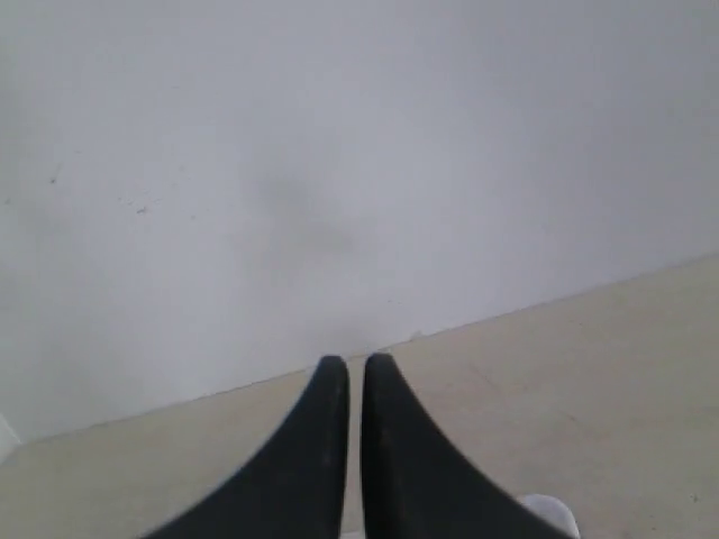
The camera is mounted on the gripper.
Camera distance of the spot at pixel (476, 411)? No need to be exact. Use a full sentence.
By my estimate, the spot at pixel (476, 411) is 581 millimetres from the camera.
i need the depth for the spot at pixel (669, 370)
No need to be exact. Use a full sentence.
The spot at pixel (669, 370) appears at a camera distance of 511 millimetres.
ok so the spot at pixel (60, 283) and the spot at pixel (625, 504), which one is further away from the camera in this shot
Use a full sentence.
Between the spot at pixel (60, 283) and the spot at pixel (625, 504), the one lying at greater depth is the spot at pixel (60, 283).
